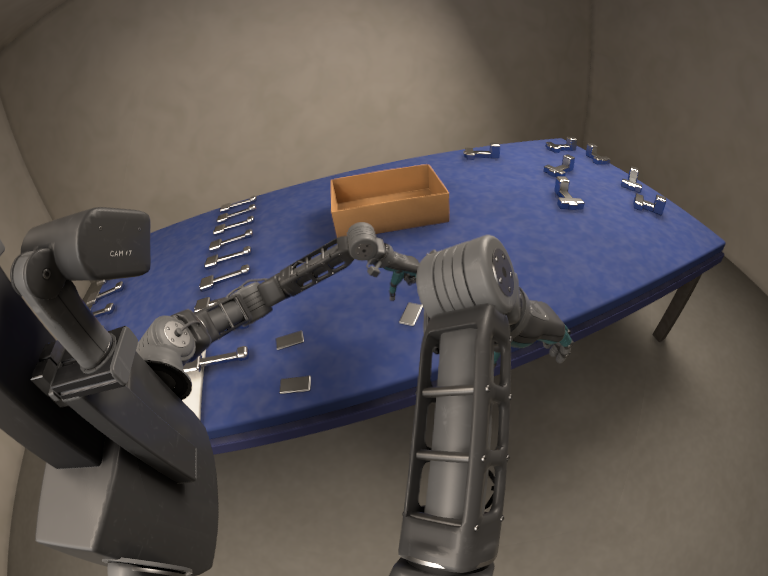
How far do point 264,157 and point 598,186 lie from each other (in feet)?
8.942

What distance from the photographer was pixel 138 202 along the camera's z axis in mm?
2698

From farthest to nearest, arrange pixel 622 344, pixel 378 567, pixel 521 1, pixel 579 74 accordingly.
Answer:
pixel 579 74 → pixel 521 1 → pixel 622 344 → pixel 378 567

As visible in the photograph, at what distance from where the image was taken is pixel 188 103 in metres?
2.329

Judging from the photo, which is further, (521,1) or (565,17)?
(565,17)

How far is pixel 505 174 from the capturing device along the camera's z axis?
1730mm

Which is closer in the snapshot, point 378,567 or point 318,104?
point 378,567

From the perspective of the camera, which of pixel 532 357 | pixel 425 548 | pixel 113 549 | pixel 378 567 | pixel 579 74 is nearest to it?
pixel 425 548

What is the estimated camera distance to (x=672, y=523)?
0.888 m

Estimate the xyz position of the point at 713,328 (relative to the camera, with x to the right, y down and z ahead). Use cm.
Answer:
(233.6, 28.7, 159.8)

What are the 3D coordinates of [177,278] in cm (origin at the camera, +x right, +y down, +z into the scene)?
(-94.5, -4.3, 136.3)

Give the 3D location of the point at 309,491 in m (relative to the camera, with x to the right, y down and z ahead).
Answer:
(-0.342, 0.933, 1.346)

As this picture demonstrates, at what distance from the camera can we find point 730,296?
175.3 centimetres

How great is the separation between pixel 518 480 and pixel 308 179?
9.840ft

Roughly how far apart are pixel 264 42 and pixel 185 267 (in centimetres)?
211.5

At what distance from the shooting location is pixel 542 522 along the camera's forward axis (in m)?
1.099

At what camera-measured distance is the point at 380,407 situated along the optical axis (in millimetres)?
891

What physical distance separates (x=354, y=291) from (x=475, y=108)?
114.03 inches

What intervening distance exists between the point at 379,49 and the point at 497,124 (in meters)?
1.523

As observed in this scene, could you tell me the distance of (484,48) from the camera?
2691 mm

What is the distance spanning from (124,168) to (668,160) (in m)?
5.421

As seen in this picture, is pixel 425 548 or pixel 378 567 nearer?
pixel 425 548

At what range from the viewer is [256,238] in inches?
59.56
